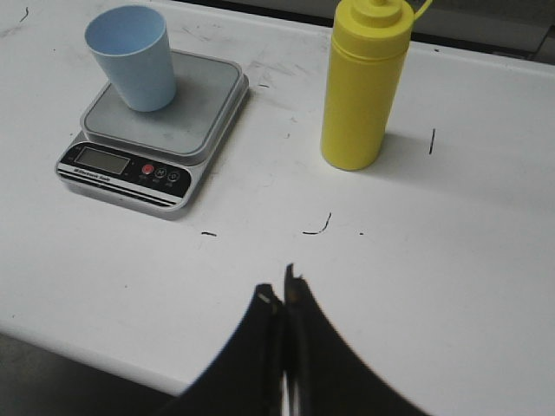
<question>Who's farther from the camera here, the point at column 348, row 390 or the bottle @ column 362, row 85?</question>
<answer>the bottle @ column 362, row 85</answer>
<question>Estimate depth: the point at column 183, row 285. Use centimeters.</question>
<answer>roughly 38.9cm</answer>
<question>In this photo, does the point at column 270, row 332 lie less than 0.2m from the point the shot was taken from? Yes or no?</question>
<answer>yes</answer>
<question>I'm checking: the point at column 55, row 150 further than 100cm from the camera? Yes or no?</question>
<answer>no</answer>
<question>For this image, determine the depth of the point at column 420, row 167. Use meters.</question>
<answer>roughly 0.456m</answer>
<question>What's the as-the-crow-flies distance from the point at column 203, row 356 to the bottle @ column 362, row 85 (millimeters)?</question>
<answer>roughly 259mm</answer>
